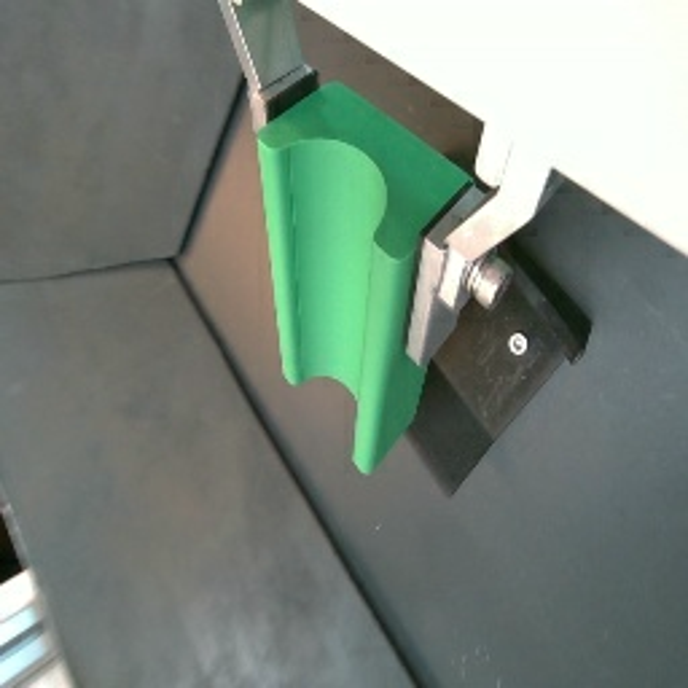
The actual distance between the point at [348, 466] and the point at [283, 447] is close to 0.068 m.
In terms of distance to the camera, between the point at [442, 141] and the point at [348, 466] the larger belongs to the point at [348, 466].
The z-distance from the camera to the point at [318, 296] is 0.166 m.
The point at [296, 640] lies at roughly 0.323 m from the camera.
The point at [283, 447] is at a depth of 0.375 m.
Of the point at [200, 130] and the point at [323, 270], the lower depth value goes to the point at [323, 270].
